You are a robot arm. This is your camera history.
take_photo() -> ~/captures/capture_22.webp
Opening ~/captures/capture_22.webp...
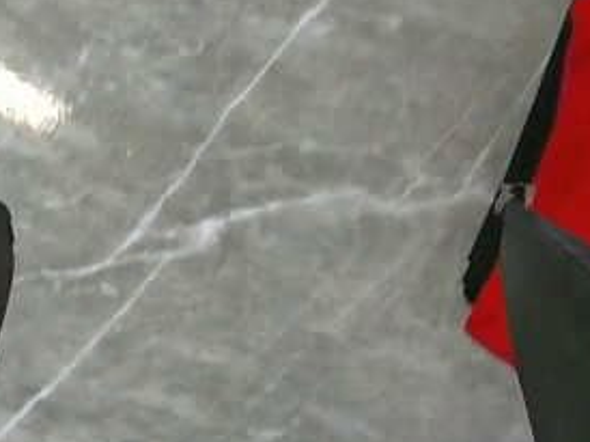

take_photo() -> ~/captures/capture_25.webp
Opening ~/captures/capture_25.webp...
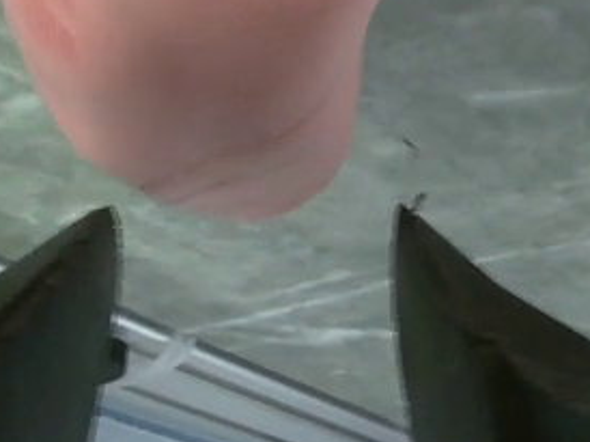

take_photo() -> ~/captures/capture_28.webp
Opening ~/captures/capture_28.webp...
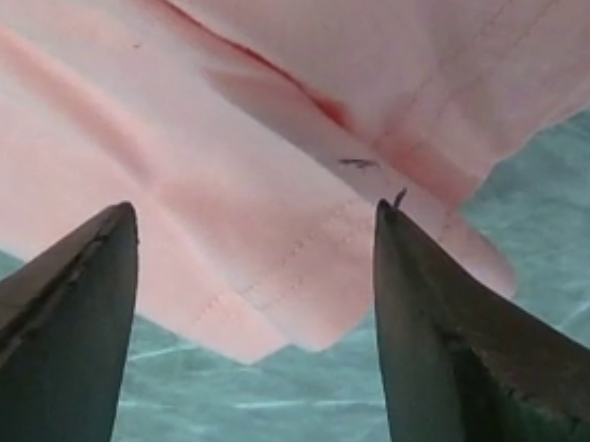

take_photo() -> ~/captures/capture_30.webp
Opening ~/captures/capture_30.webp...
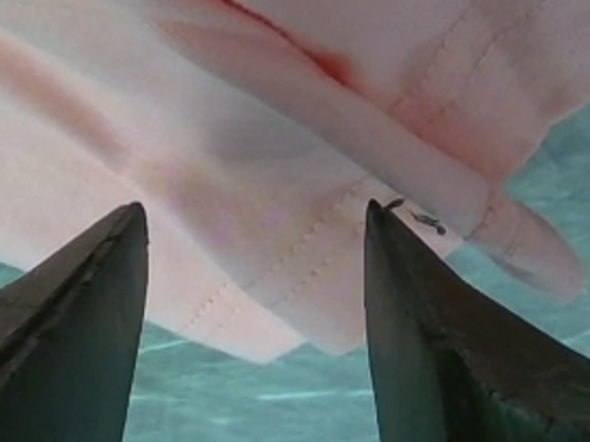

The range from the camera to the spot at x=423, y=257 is 11.8 cm.
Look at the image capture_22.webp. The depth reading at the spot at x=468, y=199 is 44.1 cm.
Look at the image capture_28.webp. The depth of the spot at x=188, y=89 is 16.7 cm.
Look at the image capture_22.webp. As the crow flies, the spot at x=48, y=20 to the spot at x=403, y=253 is 21.4 cm.
